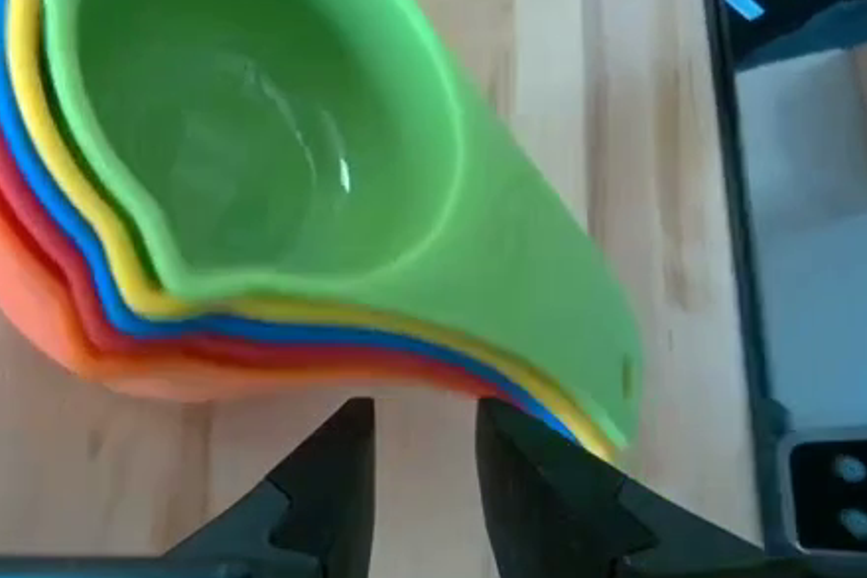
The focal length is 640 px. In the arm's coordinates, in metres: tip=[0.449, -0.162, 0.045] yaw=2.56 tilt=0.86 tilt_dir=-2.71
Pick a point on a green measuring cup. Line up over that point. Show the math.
Green measuring cup: pixel (312, 164)
Spot straight below the gripper: (303, 462)
Error right in the image: about -0.015 m
Error up in the image: about 0.061 m
Image right, in the arm's axes = (cos(yaw), sin(yaw)) = (cos(2.56), sin(2.56)) = (-0.836, 0.549)
Image up, in the arm's axes = (-sin(yaw), cos(yaw)) = (-0.549, -0.836)
Move = error right * image right + error up * image up = -0.015 * (-0.836, 0.549) + 0.061 * (-0.549, -0.836) = (-0.021, -0.059) m
Target = tip + move = (0.449, -0.162) + (-0.021, -0.059) = (0.428, -0.221) m
Distance to move = sqrt((-0.021)^2 + (-0.059)^2) = 0.063 m
Lined up already (within 0.02 m)? 0.063 >= 0.02, so no
